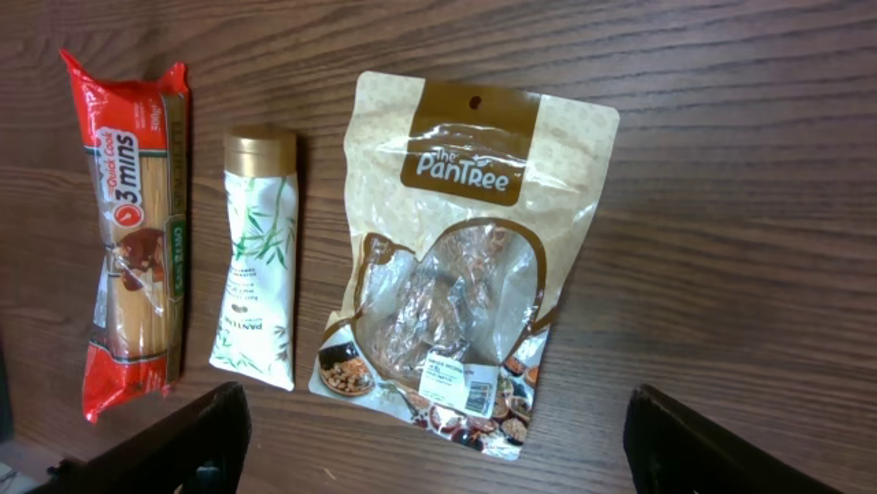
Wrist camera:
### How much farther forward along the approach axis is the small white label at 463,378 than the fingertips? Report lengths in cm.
15.0 cm or so.

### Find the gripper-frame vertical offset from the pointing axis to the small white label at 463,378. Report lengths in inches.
It's 4.8 in down in the gripper's frame.

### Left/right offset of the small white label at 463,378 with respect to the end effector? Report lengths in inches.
0.7 in right, more or less.

